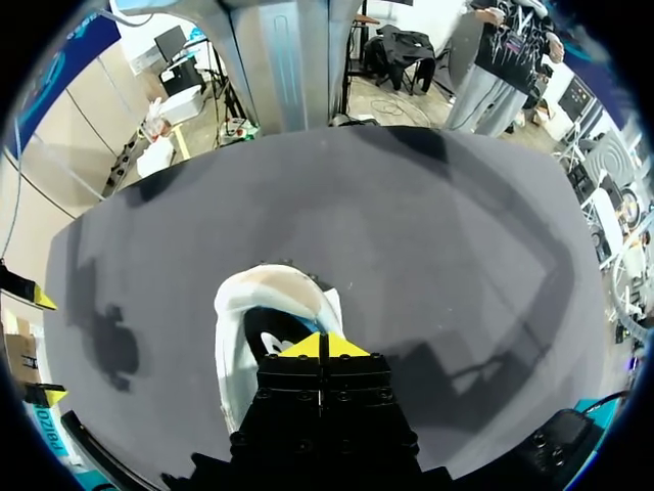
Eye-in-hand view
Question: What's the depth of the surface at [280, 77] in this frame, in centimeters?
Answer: 39.7 cm

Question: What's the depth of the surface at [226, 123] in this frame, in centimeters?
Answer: 84.1 cm

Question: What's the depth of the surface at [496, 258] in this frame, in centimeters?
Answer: 21.9 cm

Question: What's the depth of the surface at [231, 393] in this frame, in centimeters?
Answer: 10.0 cm

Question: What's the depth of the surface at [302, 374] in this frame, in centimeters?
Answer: 6.9 cm

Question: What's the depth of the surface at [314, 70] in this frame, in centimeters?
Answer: 41.2 cm

